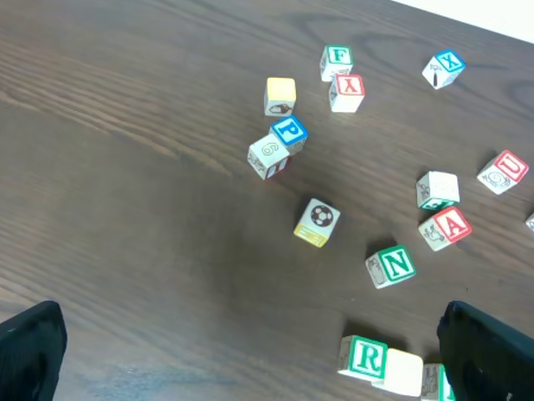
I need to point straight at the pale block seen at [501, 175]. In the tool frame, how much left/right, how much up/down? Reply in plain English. Aligning the claw with the pale block seen at [501, 175] in the tool frame takes 266 millimetres right and 91 millimetres down.
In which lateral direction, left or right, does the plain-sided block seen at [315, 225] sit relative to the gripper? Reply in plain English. Right, judging by the image.
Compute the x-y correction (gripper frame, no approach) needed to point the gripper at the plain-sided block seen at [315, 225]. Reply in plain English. In the gripper's own frame, pointing the fingers straight at the plain-sided block seen at [315, 225] calls for a shift of 61 millimetres right and 113 millimetres down.
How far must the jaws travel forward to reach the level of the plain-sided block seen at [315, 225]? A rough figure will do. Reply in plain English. The plain-sided block seen at [315, 225] is 230 millimetres ahead.
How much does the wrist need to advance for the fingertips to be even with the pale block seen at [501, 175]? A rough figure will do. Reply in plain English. 297 millimetres.
